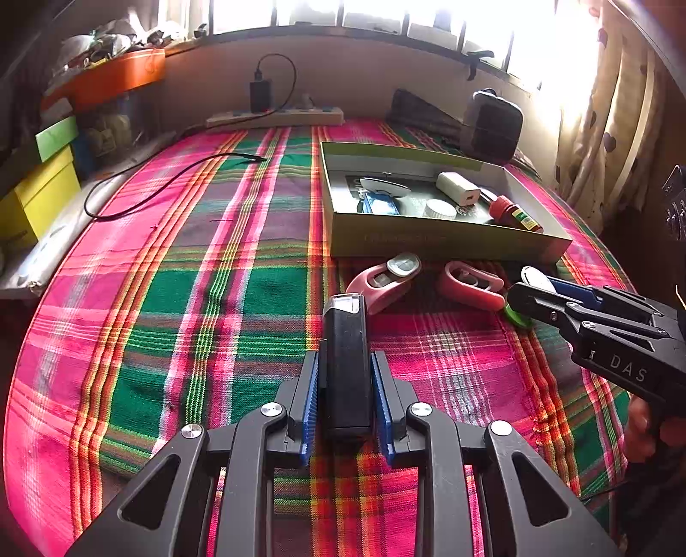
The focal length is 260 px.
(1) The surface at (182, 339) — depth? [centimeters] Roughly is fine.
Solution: 13 cm or so.
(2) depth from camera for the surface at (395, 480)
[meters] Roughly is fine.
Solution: Around 0.09 m.
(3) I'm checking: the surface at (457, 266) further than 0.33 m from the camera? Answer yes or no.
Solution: no
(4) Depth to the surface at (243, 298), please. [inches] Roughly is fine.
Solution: About 6 in from the camera.
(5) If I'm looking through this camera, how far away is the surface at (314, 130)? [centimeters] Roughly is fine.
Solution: Somewhere near 38 cm.
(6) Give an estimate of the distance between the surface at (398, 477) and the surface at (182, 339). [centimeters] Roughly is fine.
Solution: It's about 13 cm.
